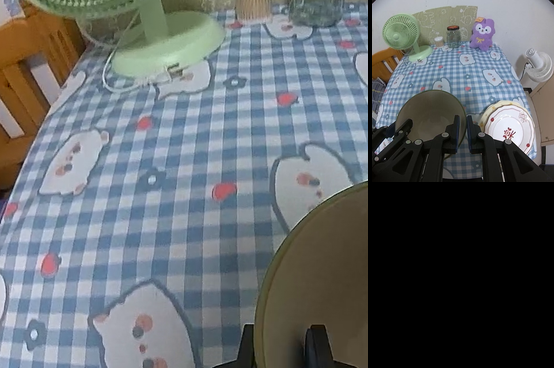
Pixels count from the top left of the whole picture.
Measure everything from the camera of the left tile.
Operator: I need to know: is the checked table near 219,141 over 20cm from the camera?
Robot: yes
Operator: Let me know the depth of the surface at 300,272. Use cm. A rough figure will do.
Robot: The surface at 300,272 has a depth from the camera of 11cm.
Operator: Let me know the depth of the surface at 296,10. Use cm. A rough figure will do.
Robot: From the lens, the surface at 296,10 is about 46cm away.
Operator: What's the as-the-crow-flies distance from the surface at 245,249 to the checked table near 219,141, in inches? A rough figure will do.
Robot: The 3D distance between the surface at 245,249 and the checked table near 219,141 comes to 5in.
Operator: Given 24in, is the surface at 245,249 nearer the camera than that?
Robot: yes
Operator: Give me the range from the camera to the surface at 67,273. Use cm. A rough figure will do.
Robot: The distance from the camera to the surface at 67,273 is 31cm.
